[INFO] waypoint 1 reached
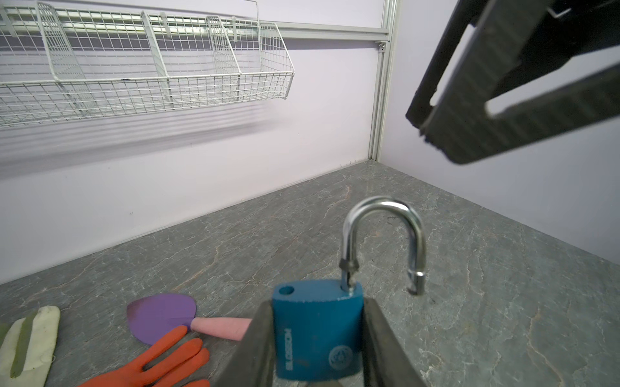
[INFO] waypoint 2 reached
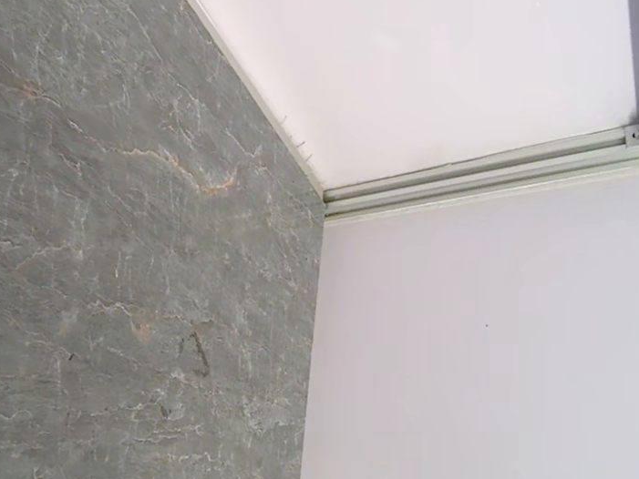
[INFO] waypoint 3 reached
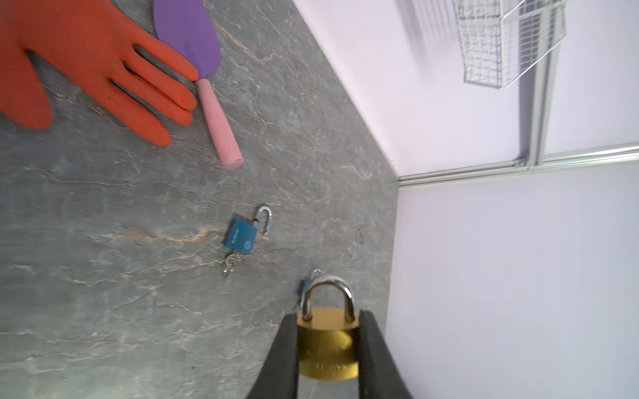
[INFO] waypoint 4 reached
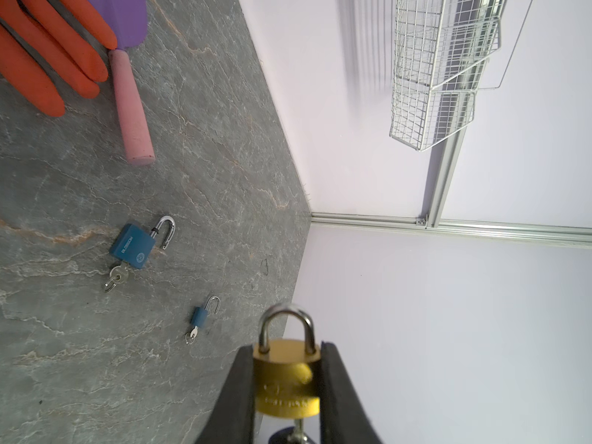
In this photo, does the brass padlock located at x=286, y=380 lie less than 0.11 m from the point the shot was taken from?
yes

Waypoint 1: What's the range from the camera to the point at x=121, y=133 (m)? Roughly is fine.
0.45

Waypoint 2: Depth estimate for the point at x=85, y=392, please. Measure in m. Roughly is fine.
0.39

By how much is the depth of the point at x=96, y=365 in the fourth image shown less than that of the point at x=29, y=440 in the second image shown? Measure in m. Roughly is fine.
0.10

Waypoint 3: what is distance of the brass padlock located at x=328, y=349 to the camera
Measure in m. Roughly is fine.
0.07

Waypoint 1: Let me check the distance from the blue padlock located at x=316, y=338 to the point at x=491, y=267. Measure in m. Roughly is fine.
0.47

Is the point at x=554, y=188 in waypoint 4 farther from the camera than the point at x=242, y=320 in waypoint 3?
yes

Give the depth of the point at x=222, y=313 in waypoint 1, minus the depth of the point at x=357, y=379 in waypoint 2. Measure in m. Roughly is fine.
-0.42

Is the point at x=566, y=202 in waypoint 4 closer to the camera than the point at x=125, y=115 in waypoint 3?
no

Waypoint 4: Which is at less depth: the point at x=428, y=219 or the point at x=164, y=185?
point at x=164, y=185

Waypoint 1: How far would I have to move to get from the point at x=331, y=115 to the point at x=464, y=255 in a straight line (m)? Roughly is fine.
0.52

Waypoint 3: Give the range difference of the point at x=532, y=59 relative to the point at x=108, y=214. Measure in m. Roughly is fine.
0.23

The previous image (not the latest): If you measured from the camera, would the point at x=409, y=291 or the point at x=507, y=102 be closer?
point at x=507, y=102

